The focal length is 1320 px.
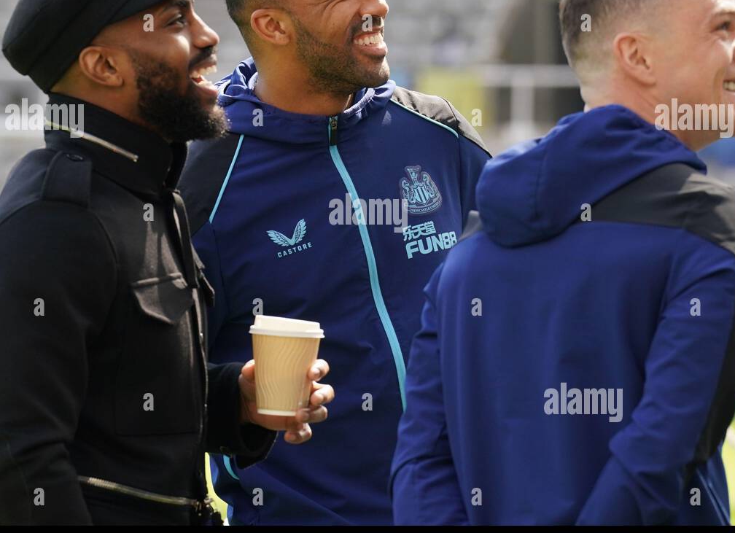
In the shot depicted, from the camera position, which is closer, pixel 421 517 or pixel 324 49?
pixel 421 517

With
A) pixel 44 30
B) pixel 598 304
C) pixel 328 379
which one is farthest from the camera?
pixel 328 379

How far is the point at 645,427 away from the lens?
1.95m

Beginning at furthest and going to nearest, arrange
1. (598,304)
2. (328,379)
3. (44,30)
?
(328,379) > (44,30) > (598,304)

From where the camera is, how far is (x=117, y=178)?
2471 mm

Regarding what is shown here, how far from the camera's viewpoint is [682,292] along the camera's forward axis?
1.96 m

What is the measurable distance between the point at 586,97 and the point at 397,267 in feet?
3.10

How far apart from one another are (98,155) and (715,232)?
1.16m

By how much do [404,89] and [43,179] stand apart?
50.3 inches

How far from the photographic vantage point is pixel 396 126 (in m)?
3.25

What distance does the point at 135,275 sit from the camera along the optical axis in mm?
2391

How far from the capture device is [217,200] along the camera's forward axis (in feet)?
10.1

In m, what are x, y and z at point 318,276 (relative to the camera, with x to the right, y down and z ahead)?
(-0.11, 0.02, 3.05)

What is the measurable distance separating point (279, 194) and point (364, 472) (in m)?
0.68

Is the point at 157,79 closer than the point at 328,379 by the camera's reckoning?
Yes

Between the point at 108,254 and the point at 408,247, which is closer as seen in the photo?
the point at 108,254

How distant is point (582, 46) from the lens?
2.25m

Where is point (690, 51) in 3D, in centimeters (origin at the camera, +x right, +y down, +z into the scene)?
(53, -35, 215)

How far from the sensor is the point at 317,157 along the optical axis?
3.16m

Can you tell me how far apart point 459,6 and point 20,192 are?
16.8 m

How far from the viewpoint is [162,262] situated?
8.17ft

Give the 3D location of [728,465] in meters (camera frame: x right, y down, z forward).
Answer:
(2.14, 1.18, 7.83)

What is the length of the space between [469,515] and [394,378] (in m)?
0.85
